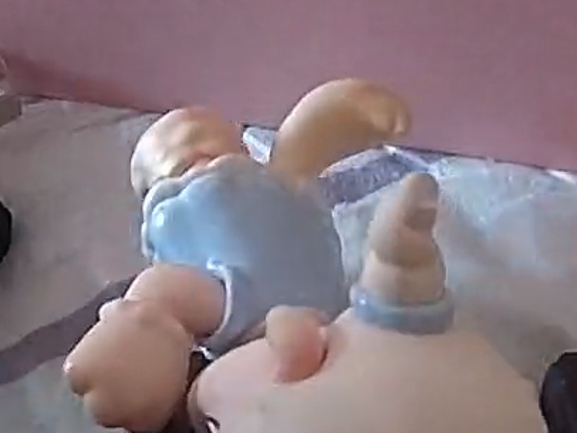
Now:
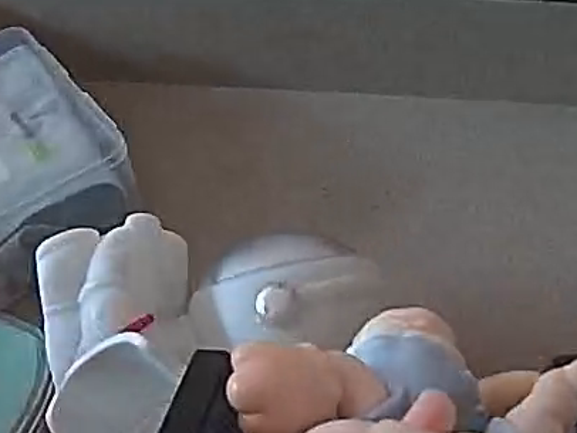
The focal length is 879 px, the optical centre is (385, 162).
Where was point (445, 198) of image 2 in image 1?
out of view
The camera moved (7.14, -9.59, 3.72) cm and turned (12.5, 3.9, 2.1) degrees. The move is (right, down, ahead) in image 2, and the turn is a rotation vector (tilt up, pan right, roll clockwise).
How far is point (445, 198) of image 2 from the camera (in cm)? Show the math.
Match in image 1: out of view, so can't triangulate
Depth ≈ 23.8 cm
